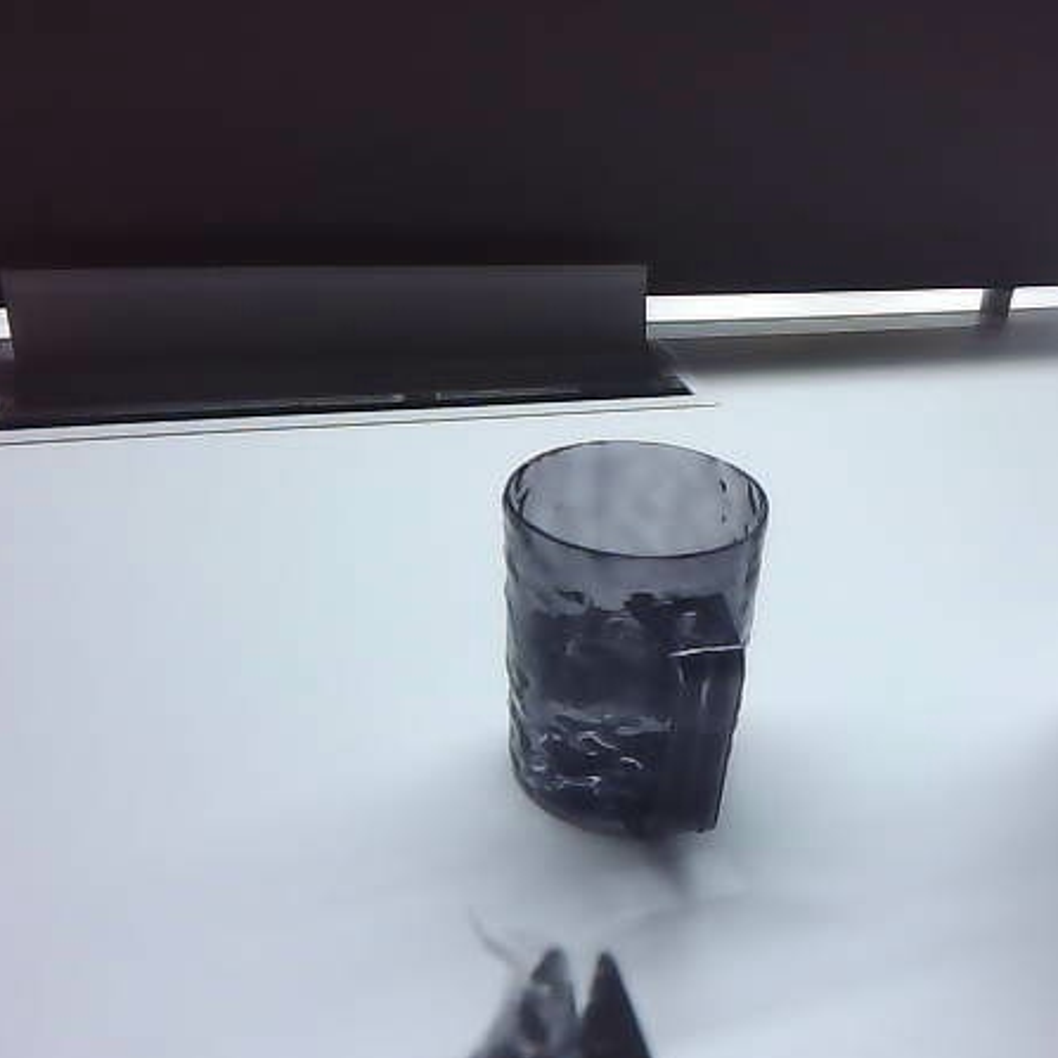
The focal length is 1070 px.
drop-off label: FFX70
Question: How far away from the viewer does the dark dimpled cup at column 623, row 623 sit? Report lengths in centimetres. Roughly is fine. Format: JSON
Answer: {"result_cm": 29}

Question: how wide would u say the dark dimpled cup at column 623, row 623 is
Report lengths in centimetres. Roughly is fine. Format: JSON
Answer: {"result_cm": 7}

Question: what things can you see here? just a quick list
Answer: a smoky see-through cup, gripper tips, a white tabletop, a dark panel

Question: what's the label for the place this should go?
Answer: the drop-off label is FFX70.

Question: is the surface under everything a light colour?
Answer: yes, it's a pale, whitish surface.

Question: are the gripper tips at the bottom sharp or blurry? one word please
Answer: blurry

